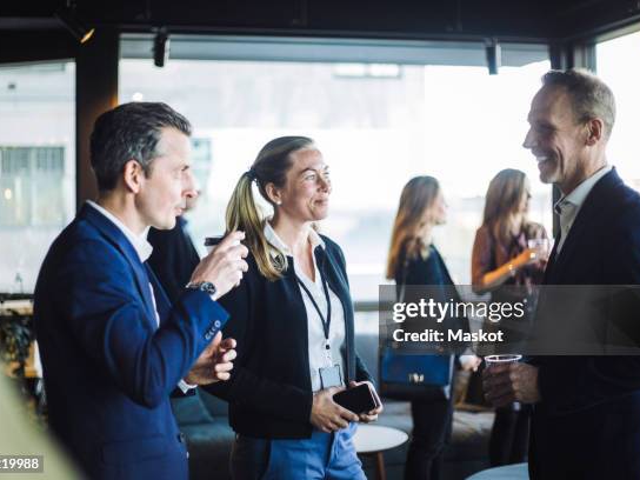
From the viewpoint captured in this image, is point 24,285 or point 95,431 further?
point 24,285

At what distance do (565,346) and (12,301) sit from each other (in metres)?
4.10

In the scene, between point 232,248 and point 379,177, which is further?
point 379,177

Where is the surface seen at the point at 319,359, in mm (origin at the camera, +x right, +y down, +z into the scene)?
(-2, 329, 2232)

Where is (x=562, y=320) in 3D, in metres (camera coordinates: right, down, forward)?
(0.60, 0.20, 1.99)

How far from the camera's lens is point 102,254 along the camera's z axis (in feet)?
4.93

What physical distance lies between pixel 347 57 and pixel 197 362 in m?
3.57

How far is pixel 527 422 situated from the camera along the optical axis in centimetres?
438

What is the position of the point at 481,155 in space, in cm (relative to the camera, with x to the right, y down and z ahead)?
(112, -58, 563)

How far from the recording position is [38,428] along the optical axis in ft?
14.7

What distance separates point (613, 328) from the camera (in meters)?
1.87

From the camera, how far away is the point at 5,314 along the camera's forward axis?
15.8 ft

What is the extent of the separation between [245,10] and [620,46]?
213cm

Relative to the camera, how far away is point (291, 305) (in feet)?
7.24

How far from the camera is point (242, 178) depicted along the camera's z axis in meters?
2.49

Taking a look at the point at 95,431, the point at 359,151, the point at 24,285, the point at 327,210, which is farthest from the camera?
the point at 359,151

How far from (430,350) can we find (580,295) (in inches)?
86.6

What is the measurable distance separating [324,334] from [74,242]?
91cm

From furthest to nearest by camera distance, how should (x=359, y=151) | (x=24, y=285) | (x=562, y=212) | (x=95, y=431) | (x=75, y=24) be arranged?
(x=359, y=151) > (x=24, y=285) > (x=75, y=24) > (x=562, y=212) > (x=95, y=431)

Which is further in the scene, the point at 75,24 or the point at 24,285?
the point at 24,285

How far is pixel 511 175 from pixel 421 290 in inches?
36.7

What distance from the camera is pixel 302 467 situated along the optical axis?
2.13m

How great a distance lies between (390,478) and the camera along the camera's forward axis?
463cm
